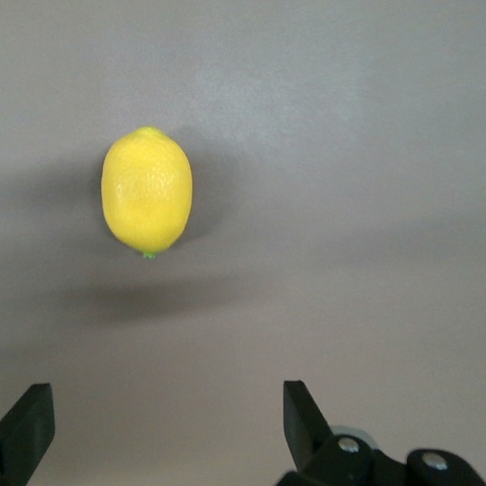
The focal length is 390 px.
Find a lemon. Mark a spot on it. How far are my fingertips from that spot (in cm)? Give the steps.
Where the fingertips would meet: at (168, 387), depth ≈ 16.4 cm
Lemon: at (147, 189), depth ≈ 25.2 cm
Ahead = object depth - fingertip depth = 25.2 - 16.4 = 8.8 cm
Right of the fingertips ≈ -2.0 cm
Down from the fingertips ≈ -9.5 cm
Straight-line distance = √(ahead² + right² + down²) = √(8.8² + (-2.0)² + (-9.5)²) = 13.1 cm
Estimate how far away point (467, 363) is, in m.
0.360
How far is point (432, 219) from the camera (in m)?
0.327
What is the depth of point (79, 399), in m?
0.357
